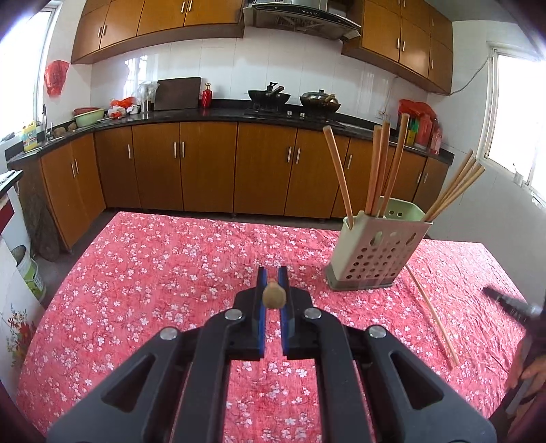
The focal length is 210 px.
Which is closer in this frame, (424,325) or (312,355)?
(312,355)

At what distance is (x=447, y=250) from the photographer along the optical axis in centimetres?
45.2

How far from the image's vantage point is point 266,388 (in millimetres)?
176

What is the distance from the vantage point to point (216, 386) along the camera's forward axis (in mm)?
44

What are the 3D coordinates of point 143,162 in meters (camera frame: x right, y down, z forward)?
(-0.911, -0.430, 1.245)

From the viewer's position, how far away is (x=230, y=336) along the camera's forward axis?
6.9cm

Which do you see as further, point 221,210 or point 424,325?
point 221,210

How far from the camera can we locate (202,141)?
123.0cm

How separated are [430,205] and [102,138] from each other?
115.54 inches

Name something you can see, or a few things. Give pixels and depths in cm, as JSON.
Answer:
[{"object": "counter", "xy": [227, 113], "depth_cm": 126.7}]

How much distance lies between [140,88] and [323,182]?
1.761m

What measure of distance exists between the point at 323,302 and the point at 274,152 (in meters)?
1.183

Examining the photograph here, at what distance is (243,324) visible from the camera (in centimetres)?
7.6

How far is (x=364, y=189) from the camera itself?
1.525 meters

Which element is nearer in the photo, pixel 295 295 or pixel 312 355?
pixel 312 355

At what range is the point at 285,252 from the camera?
14.87 inches

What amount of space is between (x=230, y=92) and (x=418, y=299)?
1.869m

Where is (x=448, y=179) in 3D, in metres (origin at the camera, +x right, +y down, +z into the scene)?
(1.697, -0.417, 1.461)
